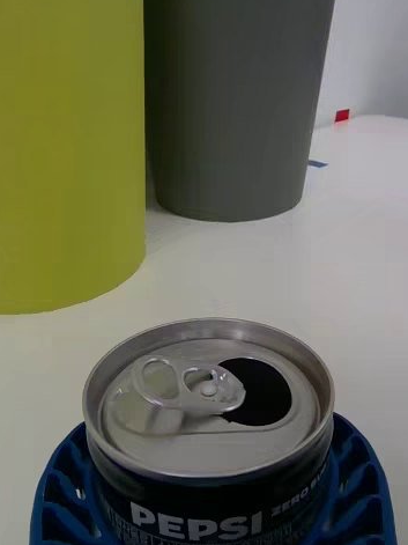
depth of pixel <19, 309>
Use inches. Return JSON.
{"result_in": 12.2}
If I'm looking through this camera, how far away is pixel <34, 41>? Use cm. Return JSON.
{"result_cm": 22.6}
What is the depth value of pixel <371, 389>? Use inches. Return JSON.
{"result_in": 9.2}
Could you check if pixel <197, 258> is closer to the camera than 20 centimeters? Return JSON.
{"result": false}
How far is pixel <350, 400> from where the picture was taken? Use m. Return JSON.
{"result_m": 0.228}
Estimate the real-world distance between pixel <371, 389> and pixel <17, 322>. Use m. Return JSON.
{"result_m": 0.223}
